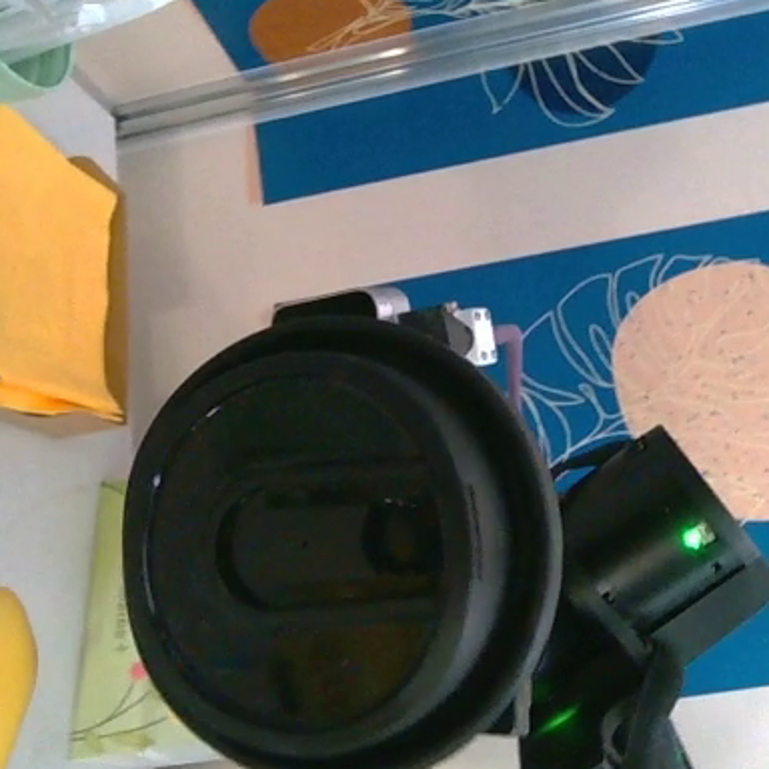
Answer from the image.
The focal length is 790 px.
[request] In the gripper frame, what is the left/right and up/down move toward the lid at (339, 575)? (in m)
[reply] You'd move 0.014 m to the left and 0.024 m down.
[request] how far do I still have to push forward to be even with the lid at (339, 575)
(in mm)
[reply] 34 mm more.
